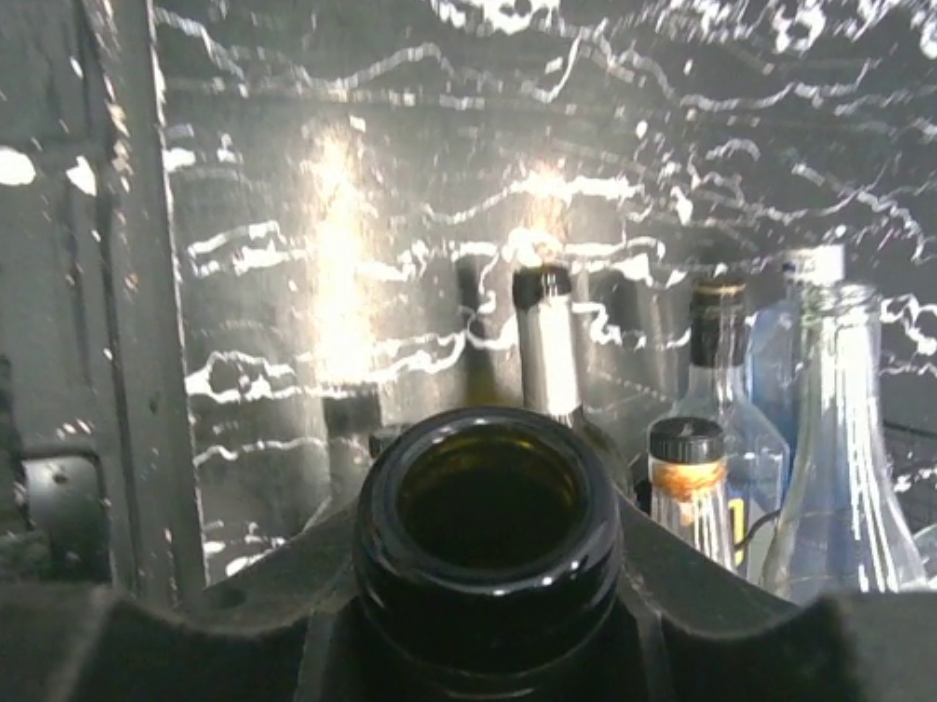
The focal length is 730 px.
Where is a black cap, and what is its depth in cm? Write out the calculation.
Position in the image: (678, 440)
Edge pixels: (649, 441), (723, 441)
Span in the image = 723 - 649 = 74 px
Physical span: about 2.8 cm
Depth = focal length * physical span / span in the image = 730 * 2.8 / 74 = 27.6 cm
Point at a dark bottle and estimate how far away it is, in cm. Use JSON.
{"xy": [513, 520], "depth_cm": 9.4}
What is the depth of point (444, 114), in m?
0.378
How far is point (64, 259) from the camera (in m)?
0.325
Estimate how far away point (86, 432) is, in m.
0.340
